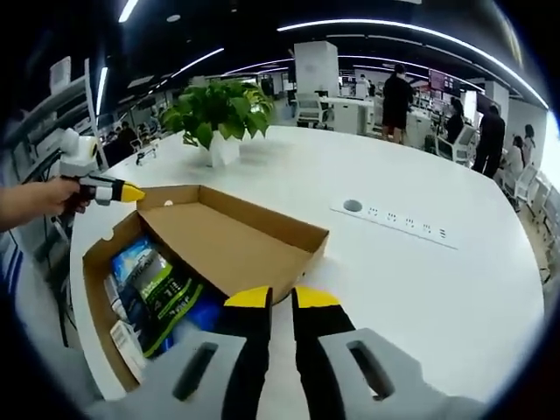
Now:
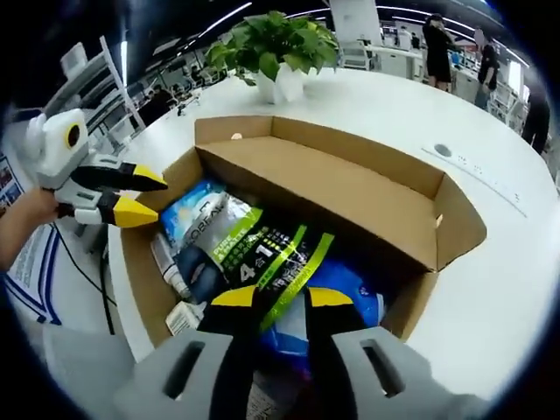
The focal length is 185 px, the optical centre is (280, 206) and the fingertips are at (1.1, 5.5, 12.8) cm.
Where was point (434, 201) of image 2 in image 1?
[311, 256]
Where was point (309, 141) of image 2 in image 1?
[223, 209]
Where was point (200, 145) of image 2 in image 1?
[139, 211]
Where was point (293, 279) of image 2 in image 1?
[179, 311]
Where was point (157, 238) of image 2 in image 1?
[109, 278]
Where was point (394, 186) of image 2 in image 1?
[280, 247]
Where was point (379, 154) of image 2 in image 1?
[273, 221]
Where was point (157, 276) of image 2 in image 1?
[107, 305]
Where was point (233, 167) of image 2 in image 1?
[156, 234]
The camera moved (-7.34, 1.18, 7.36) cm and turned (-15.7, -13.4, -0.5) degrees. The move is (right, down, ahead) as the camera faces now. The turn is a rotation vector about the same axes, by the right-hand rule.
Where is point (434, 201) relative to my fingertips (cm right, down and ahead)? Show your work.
Same point in image 1: (311, 256)
Lens distortion: too large to triangulate
Depth ≈ 16.2 cm
Right of the camera ≈ 18.2 cm
Down from the camera ≈ -0.6 cm
Offset = (right, down, depth) - fingertips = (18.2, -0.6, 16.2) - (1.1, 5.5, 12.8) = (17.1, -6.1, 3.4) cm
Is that point where the fingertips would close? no
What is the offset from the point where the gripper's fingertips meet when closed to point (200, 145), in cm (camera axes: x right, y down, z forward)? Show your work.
Same point in image 1: (139, 211)
Lens distortion: too large to triangulate
Depth ≈ 23.4 cm
Right of the camera ≈ -11.3 cm
Down from the camera ≈ -8.7 cm
Offset = (right, down, depth) - fingertips = (-11.3, -8.7, 23.4) - (1.1, 5.5, 12.8) = (-12.4, -14.2, 10.6) cm
Is that point where the fingertips would close? no
